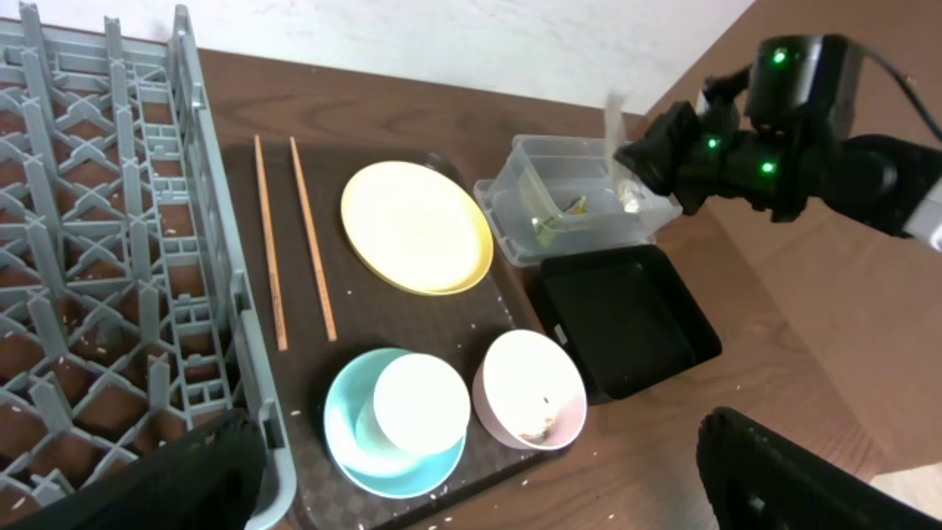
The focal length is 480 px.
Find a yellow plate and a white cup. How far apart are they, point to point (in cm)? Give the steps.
Yellow plate: at (417, 228), depth ≈ 55.9 cm
White cup: at (414, 417), depth ≈ 34.7 cm
Difference in the image plane ≈ 15.5 cm
Depth difference = 55.9 − 34.7 = 21.2 cm
Straight-line distance = √(difference in the image plane² + depth difference²) = √(15.5² + 21.2²) = 26.3 cm
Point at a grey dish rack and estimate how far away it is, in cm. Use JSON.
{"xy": [133, 346], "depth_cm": 35.3}
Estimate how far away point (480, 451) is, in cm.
45.1
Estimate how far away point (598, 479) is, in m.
0.50
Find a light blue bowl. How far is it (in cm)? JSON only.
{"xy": [398, 479], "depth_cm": 39.1}
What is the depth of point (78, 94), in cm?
43.9
